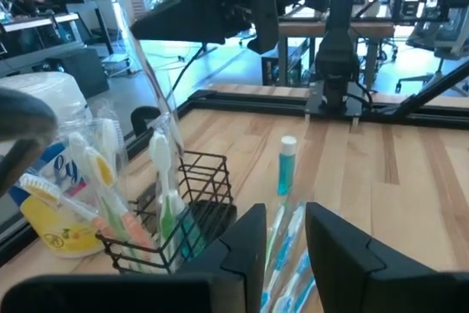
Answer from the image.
Q: Rotating the image by a half turn, which half holds the toothbrush located at column 36, row 185, right or left?
A: Right.
Q: If a laser dot intended for the toothbrush located at column 36, row 185 fell on the small bottle located at column 287, row 173, would the dot be off to the right or left of where it should be?
A: Right.
Q: Towing the small bottle located at column 287, row 173 and the toothbrush located at column 36, row 185 away from the lens together, is the toothbrush located at column 36, row 185 the trailing one?
A: Yes.
Q: Suppose the small bottle located at column 287, row 173 and the toothbrush located at column 36, row 185 were shifted, keeping their distances from the camera, so it looked straight through both. Which would be in front, the small bottle located at column 287, row 173 or the toothbrush located at column 36, row 185?
A: The toothbrush.
